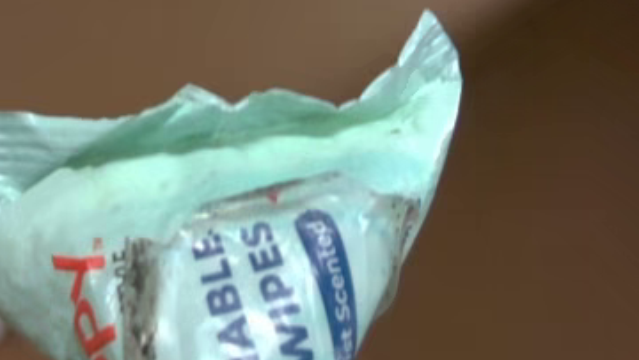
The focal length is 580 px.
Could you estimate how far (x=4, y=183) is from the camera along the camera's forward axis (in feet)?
0.32

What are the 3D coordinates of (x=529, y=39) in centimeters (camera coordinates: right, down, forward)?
(32.6, -22.0, 95.1)

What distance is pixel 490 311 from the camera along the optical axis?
92.5 centimetres

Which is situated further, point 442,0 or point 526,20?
point 526,20

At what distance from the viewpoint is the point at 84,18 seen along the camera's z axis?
504 millimetres

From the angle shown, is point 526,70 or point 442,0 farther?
point 526,70

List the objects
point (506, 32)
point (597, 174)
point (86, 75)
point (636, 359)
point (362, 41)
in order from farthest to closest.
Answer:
point (506, 32) → point (597, 174) → point (636, 359) → point (362, 41) → point (86, 75)

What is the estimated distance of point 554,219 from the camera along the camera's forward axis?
89.5 cm

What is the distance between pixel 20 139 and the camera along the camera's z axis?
0.10 metres

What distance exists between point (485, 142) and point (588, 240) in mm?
212

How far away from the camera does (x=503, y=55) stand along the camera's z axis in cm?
97.0

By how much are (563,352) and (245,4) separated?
65.8cm

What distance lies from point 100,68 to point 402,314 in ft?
2.19

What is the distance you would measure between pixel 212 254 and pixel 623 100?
2.994 feet

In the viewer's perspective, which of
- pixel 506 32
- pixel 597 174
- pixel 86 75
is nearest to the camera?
pixel 86 75

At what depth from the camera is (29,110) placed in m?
0.54

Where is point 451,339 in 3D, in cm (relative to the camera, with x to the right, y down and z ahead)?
(20.9, 25.7, 95.1)

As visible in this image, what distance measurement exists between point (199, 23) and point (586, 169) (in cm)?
60.4

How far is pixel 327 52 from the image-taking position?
72.9 centimetres

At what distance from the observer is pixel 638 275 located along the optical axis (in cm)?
82.5

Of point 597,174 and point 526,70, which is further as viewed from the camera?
point 526,70

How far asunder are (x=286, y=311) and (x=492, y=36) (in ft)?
3.01

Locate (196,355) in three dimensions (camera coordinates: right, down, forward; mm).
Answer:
(-16, 22, 72)
